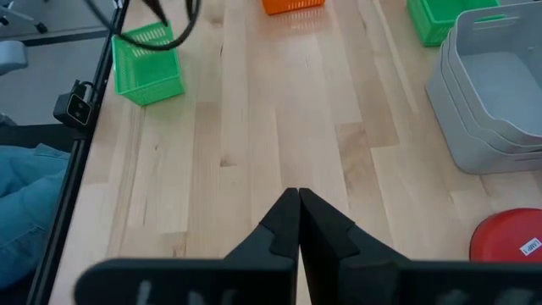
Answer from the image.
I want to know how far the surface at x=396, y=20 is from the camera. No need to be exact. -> Depth: 55 cm.
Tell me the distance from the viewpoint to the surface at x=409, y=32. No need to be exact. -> Roughly 54 cm from the viewpoint.
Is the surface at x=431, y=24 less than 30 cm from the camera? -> No
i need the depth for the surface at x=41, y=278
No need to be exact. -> 38 cm or so.
